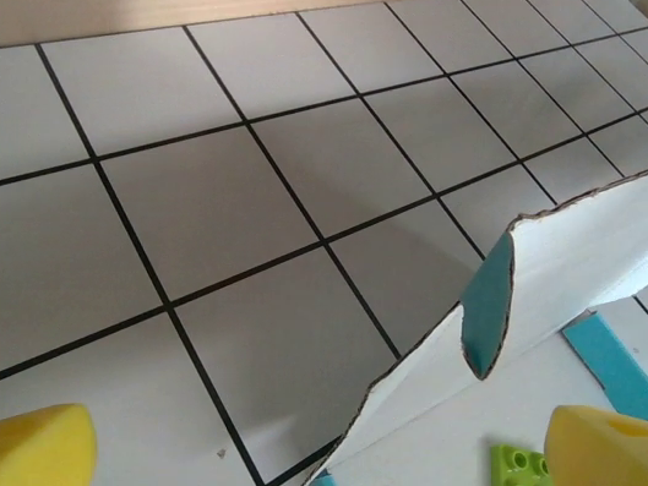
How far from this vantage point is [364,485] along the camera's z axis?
23.0cm

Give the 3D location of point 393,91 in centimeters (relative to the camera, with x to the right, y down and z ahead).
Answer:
(5.6, -12.2, 39.2)

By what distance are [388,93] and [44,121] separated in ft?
0.805

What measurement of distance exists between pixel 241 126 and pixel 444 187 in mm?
149

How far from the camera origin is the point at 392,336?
0.911ft

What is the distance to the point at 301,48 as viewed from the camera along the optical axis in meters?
0.383

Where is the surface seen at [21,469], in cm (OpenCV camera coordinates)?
(-4.6, 3.4, 7.0)

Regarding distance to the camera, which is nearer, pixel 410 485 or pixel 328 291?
pixel 410 485

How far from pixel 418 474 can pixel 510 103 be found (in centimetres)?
33.0

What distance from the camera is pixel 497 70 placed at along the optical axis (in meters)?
0.456

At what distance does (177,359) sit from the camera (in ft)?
0.765

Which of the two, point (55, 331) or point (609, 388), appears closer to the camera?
point (55, 331)

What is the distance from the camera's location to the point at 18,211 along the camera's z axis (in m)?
0.245

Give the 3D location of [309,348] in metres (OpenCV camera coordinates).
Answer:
(-0.008, 0.056, 0.258)

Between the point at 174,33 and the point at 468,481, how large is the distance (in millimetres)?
343

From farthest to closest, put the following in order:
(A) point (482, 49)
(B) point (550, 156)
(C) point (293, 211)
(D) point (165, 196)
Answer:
(A) point (482, 49) > (B) point (550, 156) > (C) point (293, 211) > (D) point (165, 196)

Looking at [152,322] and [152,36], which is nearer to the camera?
[152,322]

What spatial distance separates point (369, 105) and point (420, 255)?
0.429 ft

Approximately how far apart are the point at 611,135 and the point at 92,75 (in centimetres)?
44.7

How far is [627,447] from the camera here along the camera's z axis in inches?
2.87

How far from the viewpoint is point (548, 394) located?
0.289 meters

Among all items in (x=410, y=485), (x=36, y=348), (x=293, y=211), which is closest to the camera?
(x=36, y=348)

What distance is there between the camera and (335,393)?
0.818 ft
